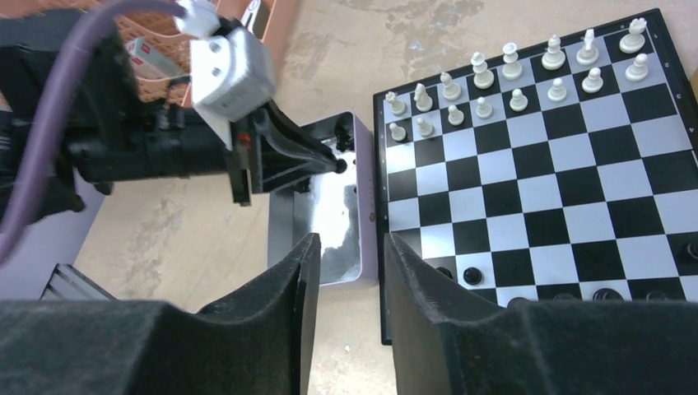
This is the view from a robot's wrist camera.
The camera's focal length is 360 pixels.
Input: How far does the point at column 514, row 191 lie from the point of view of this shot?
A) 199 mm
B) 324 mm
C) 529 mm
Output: B
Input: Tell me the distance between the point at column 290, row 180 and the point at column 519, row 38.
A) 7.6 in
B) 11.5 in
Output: B
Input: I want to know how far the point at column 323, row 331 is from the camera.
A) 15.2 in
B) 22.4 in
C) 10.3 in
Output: A
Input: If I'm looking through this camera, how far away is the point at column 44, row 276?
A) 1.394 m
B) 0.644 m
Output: B
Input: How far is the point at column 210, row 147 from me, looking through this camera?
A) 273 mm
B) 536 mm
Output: A
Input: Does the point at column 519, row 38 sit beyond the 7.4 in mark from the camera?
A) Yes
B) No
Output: A
